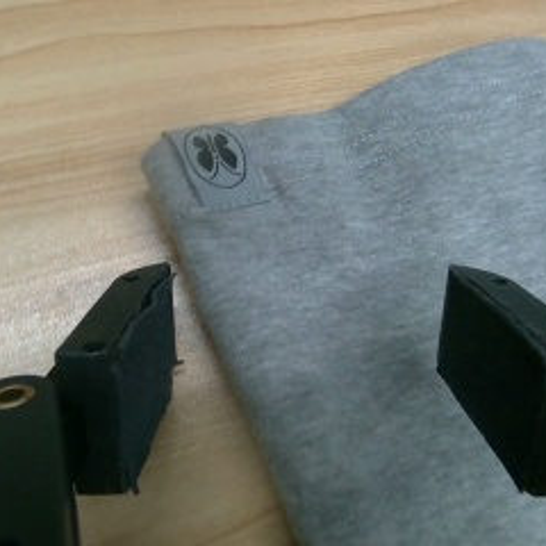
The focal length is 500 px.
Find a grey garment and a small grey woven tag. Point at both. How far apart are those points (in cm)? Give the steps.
Grey garment: at (535, 162), depth ≈ 14.2 cm
Small grey woven tag: at (210, 146), depth ≈ 11.8 cm
Difference across the image ≈ 9.2 cm
Depth difference = 14.2 − 11.8 = 2.4 cm
Straight-line distance = √(difference across the image² + depth difference²) = √(9.2² + 2.4²) = 9.5 cm
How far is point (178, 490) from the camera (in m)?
0.098
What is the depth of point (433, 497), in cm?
8.9
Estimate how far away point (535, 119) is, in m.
0.148
